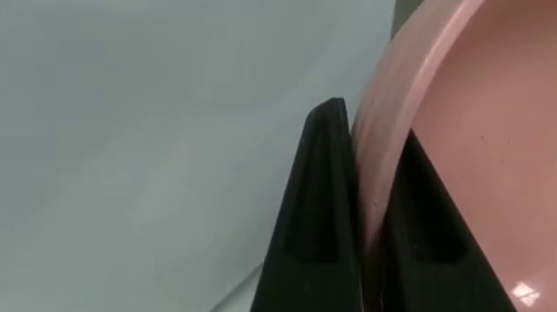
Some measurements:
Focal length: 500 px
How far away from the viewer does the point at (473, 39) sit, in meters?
0.130

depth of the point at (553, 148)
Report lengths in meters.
0.152

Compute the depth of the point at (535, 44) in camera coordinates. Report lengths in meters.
0.138

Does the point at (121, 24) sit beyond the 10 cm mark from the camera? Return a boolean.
true

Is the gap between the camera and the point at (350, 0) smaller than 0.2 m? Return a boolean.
false

